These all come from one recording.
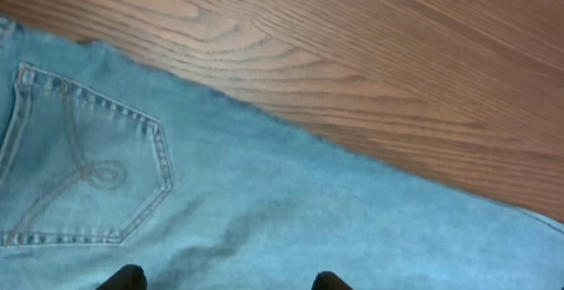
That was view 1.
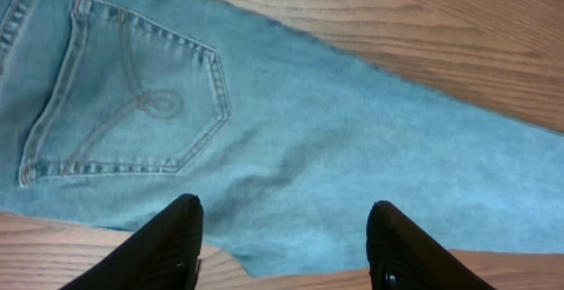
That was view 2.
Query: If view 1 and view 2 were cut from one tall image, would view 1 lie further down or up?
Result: up
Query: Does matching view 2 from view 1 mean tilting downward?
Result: yes
